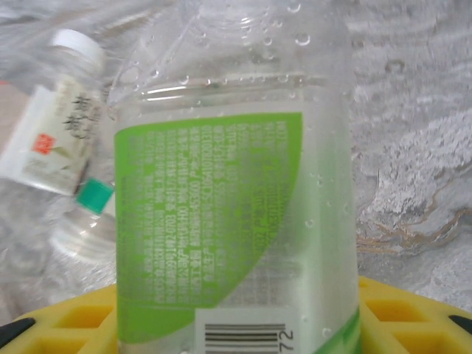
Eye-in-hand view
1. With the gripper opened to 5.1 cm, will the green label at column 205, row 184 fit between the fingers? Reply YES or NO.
YES
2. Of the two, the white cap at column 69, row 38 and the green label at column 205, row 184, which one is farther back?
the white cap
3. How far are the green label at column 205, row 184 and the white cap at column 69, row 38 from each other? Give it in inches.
~9.5 in
